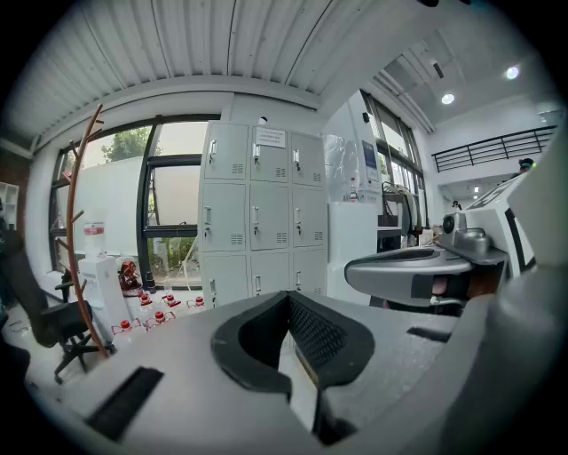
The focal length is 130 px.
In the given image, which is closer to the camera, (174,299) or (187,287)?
(174,299)

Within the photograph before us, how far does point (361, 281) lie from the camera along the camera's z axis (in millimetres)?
100

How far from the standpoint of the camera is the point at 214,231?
2.452ft

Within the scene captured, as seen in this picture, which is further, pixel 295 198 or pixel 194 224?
pixel 194 224

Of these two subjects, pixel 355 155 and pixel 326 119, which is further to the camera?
pixel 326 119

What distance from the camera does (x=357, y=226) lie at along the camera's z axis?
1.032 meters

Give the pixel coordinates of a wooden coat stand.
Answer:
(71, 232)

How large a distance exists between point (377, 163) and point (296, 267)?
2.193m

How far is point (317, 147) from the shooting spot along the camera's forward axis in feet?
3.204

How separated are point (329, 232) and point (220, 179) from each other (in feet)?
2.855

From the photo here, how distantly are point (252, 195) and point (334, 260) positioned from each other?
77.7cm

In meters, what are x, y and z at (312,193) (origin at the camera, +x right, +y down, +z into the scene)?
(0.202, -0.245, 0.960)

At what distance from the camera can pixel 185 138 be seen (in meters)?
1.279

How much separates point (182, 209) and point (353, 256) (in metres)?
1.888

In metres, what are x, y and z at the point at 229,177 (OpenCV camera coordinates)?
(-0.348, -0.307, 0.771)

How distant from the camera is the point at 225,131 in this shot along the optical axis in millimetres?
752

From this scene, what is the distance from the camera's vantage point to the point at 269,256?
0.857 meters

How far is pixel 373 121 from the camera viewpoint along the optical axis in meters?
2.403

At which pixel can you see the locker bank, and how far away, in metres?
[258, 213], 0.834 metres
